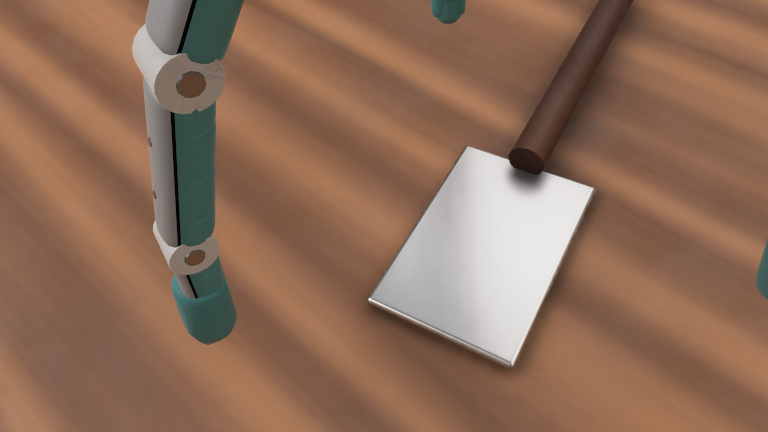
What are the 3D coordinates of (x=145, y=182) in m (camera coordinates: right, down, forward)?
(-0.112, -0.016, 0.284)

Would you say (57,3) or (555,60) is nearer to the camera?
(555,60)

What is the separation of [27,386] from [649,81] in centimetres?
29.8

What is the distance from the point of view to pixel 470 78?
1.000ft

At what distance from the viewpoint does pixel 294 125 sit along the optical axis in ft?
0.975

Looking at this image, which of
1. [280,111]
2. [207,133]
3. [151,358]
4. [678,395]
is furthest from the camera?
[280,111]

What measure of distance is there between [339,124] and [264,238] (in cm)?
7.1

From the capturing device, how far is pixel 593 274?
233 millimetres

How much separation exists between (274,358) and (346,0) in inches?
8.70

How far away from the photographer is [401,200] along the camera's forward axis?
26.3cm

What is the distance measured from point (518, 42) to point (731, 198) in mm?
130

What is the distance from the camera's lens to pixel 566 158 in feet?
0.881

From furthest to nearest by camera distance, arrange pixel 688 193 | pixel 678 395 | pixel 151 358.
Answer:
1. pixel 688 193
2. pixel 151 358
3. pixel 678 395

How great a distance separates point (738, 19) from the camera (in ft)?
1.023

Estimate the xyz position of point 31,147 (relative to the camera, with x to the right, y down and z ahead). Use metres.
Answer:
(-0.178, -0.034, 0.306)

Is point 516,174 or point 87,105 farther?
point 87,105

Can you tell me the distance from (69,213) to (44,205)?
0.015 meters

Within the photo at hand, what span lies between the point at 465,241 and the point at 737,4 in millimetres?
210

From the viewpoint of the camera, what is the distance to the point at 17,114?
0.322m

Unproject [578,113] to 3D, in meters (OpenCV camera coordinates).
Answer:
(0.091, -0.048, 0.284)

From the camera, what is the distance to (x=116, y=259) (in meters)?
0.259

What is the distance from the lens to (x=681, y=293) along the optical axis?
0.225 m

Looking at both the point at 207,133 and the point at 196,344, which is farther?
the point at 196,344
